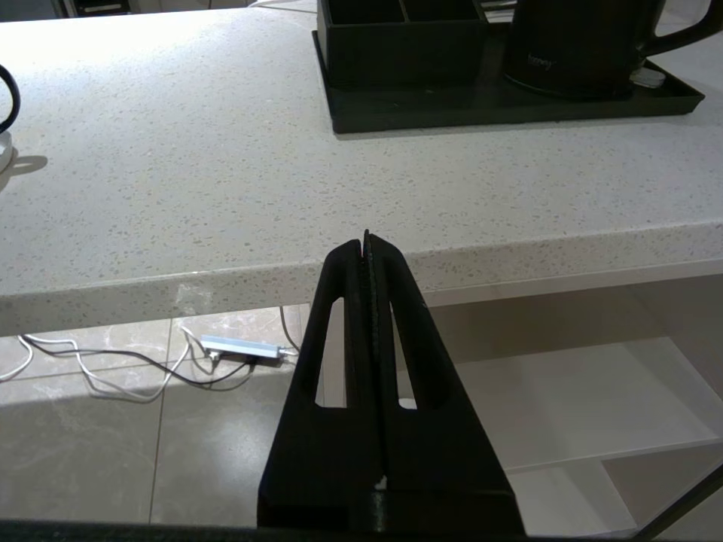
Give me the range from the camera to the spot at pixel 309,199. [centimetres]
roughly 36.7 centimetres

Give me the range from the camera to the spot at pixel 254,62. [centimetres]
roughly 56.2 centimetres

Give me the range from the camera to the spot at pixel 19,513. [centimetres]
roughly 101.2 centimetres

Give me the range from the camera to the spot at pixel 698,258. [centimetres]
roughly 37.6 centimetres

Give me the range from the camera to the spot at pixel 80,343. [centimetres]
roughly 131.4 centimetres

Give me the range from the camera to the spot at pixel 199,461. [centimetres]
roughly 111.6 centimetres

